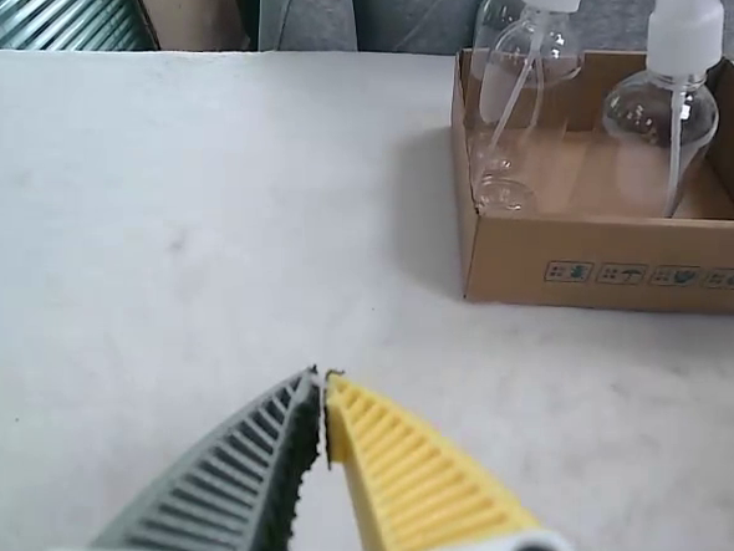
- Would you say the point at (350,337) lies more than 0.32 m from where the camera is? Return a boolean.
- False
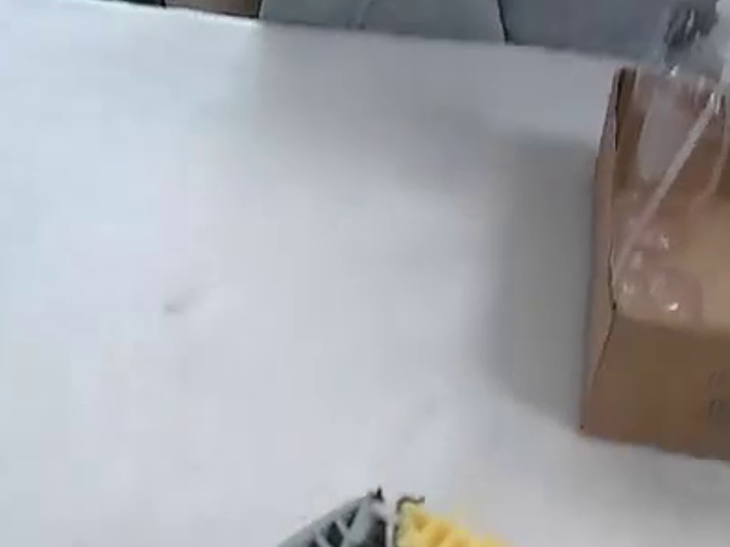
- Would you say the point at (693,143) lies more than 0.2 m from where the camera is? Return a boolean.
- True
